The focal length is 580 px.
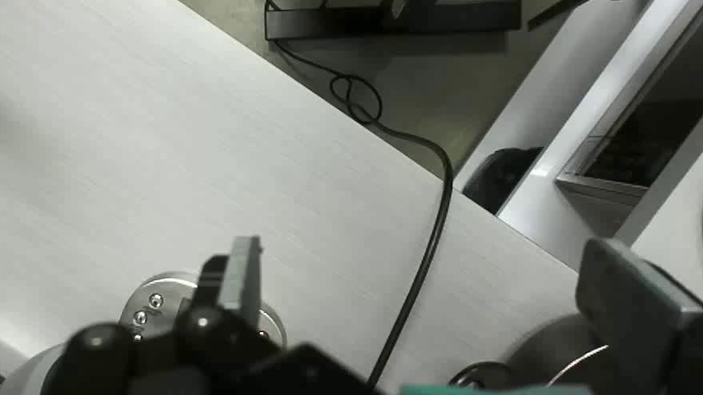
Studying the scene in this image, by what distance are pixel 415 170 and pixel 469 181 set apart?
0.866 metres

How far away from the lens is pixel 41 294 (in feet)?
1.955

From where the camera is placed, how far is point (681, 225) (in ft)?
1.996

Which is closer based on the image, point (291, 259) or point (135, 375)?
point (135, 375)

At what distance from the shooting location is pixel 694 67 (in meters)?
0.798

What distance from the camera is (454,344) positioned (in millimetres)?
617

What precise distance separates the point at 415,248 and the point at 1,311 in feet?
1.446

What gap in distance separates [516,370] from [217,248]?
0.319 meters

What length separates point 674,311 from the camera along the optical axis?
0.424ft

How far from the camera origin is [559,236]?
1.024 metres

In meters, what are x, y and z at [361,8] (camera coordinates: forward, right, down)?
(1.504, 0.024, -0.487)

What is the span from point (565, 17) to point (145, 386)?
1659 millimetres

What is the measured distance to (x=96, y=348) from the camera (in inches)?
3.99

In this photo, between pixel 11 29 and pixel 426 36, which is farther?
pixel 426 36

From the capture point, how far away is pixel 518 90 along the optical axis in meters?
1.453

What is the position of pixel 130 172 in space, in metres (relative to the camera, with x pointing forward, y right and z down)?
(0.585, -0.227, -0.026)

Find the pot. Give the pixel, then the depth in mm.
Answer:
[551, 351], 559 mm
